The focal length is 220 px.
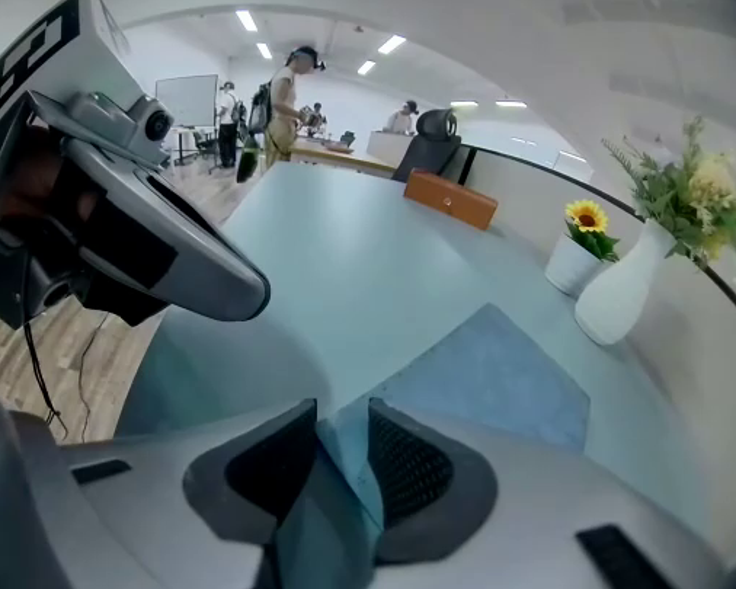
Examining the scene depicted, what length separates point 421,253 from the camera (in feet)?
1.00

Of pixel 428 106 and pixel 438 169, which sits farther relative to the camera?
pixel 428 106

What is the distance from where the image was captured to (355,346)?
0.15 meters

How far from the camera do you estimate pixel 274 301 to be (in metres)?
0.16

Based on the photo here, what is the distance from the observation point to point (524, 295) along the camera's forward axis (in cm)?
30.3

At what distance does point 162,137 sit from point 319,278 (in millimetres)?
163

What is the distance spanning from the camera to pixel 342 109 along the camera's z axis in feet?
13.07

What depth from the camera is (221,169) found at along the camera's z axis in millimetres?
3083

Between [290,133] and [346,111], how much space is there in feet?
12.70

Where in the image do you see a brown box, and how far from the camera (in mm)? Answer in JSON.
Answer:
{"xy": [450, 197], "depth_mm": 538}

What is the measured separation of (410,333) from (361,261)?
107mm

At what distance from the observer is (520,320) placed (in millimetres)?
244

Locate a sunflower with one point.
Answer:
(576,258)

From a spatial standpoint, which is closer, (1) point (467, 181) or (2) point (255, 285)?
(2) point (255, 285)

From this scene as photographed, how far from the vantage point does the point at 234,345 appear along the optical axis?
4.93 inches

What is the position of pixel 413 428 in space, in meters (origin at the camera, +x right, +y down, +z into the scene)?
(0.018, 0.050, 0.076)

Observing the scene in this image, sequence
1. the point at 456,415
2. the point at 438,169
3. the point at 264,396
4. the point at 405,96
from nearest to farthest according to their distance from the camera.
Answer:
1. the point at 264,396
2. the point at 456,415
3. the point at 438,169
4. the point at 405,96

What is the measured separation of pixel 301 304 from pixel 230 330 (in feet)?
0.19

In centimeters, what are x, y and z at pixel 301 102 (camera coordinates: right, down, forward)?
(-133.2, -419.2, 372.4)
